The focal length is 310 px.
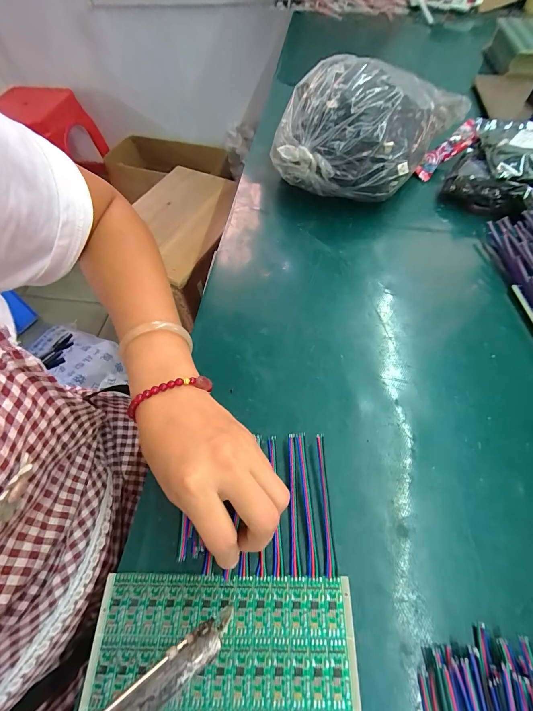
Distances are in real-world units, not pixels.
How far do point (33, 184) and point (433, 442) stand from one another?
365 mm

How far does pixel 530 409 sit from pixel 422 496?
0.14m

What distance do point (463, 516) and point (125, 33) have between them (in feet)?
5.41

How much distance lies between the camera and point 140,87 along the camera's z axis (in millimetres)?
1215

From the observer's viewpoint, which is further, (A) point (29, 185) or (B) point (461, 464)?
(B) point (461, 464)

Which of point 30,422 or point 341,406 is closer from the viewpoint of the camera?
point 30,422

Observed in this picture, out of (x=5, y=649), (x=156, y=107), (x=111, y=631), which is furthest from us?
(x=156, y=107)

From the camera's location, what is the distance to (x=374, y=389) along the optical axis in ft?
0.96

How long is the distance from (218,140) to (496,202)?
4.153 ft

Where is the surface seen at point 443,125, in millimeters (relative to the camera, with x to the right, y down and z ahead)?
(228, -295, 402)

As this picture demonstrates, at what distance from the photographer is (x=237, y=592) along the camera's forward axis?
213 mm

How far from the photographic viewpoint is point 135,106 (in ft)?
4.16

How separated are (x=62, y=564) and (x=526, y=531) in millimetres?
367

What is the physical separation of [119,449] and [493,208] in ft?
1.83

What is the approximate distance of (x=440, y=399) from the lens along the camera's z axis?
0.29m

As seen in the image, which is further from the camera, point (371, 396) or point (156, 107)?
point (156, 107)

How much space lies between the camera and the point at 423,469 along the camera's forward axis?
0.838ft

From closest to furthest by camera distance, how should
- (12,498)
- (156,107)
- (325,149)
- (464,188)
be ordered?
(12,498) < (325,149) < (464,188) < (156,107)

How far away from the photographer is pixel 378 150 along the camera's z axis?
0.36 m

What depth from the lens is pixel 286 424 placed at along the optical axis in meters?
0.27

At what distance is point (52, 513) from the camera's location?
249 millimetres

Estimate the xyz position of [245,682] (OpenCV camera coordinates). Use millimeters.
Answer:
(-13, 199, 190)

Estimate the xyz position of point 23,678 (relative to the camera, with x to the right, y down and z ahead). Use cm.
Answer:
(-19.1, 25.3, 24.5)
